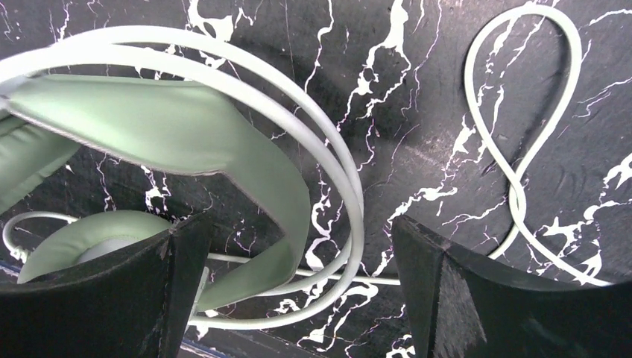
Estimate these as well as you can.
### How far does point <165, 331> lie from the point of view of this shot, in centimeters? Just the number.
10.3

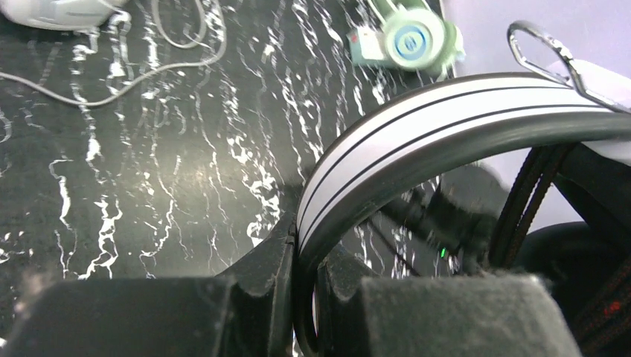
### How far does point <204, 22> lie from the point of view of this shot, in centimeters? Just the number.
48.1

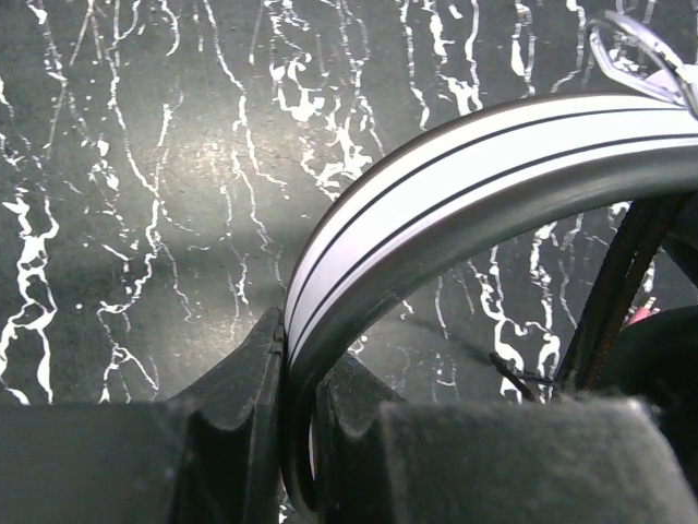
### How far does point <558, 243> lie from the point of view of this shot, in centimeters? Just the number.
41.7

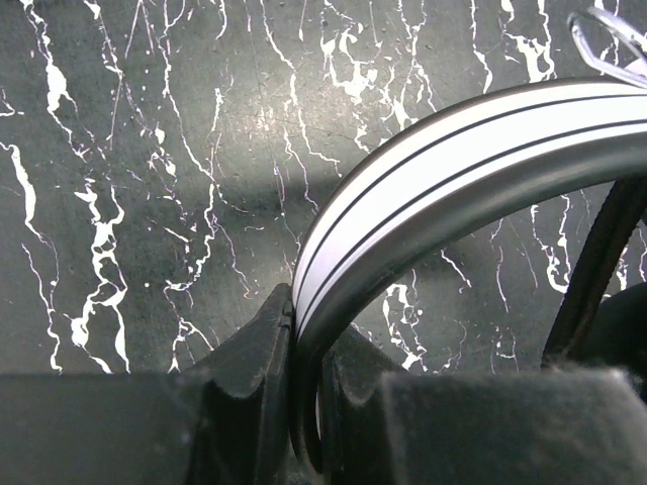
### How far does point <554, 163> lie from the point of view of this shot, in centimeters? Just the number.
7.6

